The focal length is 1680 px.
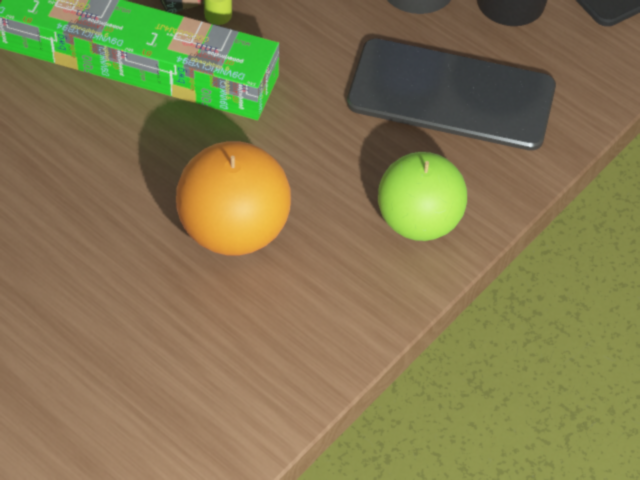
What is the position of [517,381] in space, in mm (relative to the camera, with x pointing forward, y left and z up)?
(1884, -222, -159)

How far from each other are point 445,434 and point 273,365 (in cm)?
74.8

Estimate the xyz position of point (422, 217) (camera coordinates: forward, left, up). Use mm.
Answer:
(1148, -70, 15)

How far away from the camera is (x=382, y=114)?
1244 mm

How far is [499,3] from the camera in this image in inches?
50.65

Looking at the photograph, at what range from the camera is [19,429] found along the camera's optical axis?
1.093 m

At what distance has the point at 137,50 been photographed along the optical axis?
4.036 ft

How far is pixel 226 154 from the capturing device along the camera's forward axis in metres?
1.136

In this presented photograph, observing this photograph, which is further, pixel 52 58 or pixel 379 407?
pixel 379 407

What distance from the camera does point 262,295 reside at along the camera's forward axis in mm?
1158

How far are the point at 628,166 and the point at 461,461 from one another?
1.528ft

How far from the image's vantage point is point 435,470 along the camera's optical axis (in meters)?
1.818

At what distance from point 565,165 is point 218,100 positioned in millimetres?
260

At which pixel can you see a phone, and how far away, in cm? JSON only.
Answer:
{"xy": [452, 94], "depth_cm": 125.5}

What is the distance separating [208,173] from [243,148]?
3.2 cm

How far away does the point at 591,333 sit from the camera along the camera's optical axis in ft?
6.311

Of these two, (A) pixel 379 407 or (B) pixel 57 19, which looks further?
(A) pixel 379 407
